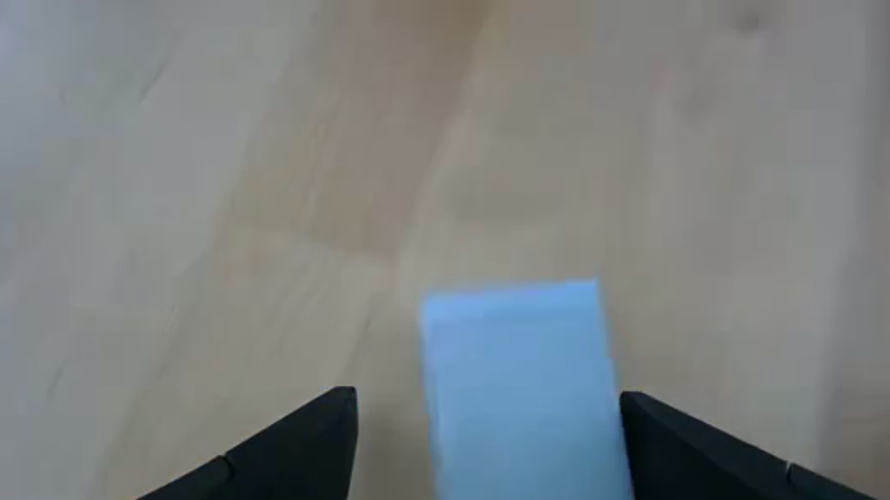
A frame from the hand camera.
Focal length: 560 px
* **the pale blue block at pixel 528,430 side-to-side offset:** Right 7 mm
